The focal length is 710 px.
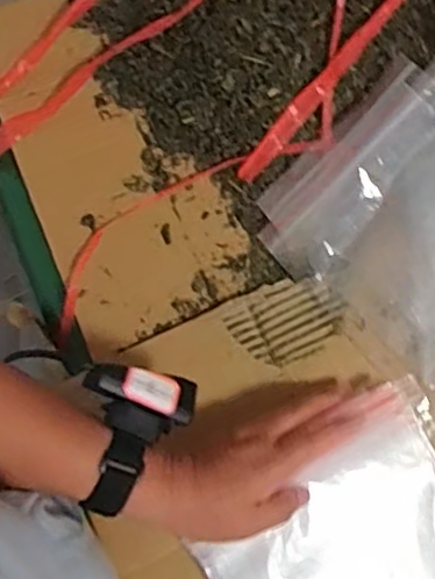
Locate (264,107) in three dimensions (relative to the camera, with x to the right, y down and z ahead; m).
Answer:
(0.039, -0.151, 0.578)

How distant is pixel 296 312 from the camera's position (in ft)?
1.87

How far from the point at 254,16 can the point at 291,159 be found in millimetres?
119

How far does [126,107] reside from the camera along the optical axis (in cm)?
62.5

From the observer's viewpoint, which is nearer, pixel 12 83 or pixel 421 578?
pixel 421 578

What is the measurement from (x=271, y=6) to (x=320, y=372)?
29.1 centimetres

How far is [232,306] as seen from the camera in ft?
1.90

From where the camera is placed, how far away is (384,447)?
20.15 inches

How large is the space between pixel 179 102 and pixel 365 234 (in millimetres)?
196

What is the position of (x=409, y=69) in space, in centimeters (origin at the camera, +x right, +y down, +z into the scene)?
(14.8, -16.9, 52.7)

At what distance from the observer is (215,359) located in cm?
57.0

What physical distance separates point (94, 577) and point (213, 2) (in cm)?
43.0

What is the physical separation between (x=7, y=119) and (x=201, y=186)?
0.18m

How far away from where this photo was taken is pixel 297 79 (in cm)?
56.9

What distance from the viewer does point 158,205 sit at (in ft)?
1.99

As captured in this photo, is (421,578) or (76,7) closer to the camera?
(421,578)

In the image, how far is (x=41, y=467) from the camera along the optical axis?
0.45 meters

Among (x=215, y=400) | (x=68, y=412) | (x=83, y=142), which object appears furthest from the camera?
(x=83, y=142)

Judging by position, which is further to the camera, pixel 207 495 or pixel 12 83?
pixel 12 83

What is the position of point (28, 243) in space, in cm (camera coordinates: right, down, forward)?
(-16.7, -4.2, 64.1)

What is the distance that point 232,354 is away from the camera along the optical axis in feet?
1.87

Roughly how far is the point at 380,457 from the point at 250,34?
34.1 cm

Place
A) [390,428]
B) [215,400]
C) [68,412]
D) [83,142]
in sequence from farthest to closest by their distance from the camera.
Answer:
[83,142] > [215,400] > [390,428] > [68,412]
